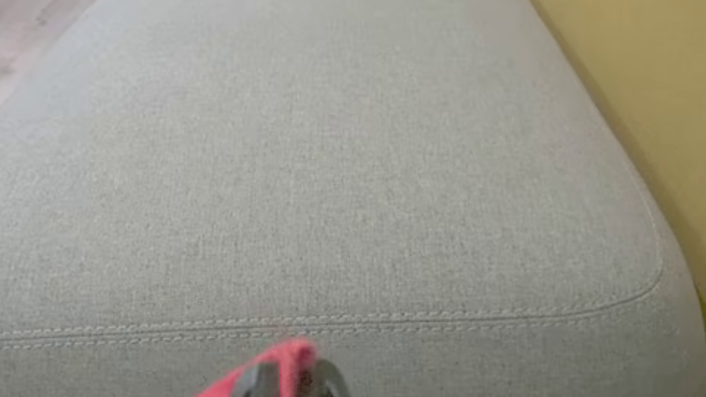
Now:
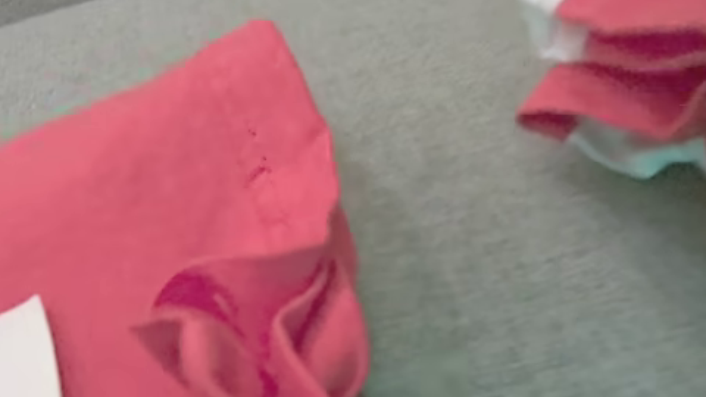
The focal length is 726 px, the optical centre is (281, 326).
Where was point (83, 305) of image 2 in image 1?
out of view
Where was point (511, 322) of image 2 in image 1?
out of view
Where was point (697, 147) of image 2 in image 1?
out of view
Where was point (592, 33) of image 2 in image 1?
out of view
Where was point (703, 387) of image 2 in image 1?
out of view
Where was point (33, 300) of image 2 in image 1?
out of view
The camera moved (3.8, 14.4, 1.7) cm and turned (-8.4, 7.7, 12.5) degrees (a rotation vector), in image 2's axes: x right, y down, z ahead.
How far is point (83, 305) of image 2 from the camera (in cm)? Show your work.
In image 1: out of view, so can't triangulate
Estimated depth ≈ 12.5 cm
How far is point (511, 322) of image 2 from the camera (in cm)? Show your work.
In image 1: out of view, so can't triangulate
Estimated depth ≈ 12.1 cm
